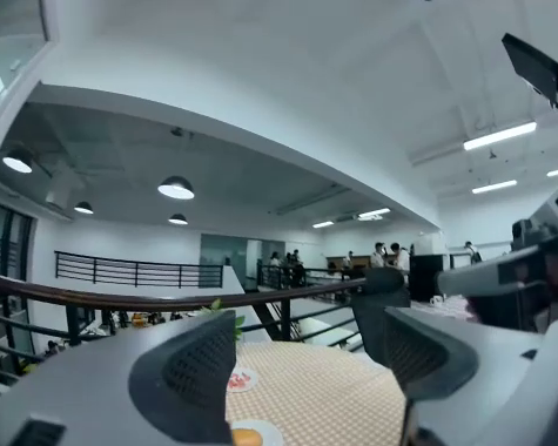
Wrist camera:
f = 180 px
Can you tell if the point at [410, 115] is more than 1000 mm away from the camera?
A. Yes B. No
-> A.
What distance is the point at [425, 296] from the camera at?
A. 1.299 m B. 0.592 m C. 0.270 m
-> A.
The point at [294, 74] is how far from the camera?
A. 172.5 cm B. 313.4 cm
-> A.
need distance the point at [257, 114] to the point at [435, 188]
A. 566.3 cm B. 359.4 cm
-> A.
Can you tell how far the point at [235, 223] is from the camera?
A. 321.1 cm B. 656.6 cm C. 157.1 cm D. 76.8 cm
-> B.
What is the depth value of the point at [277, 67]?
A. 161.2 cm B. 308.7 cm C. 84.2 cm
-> A.
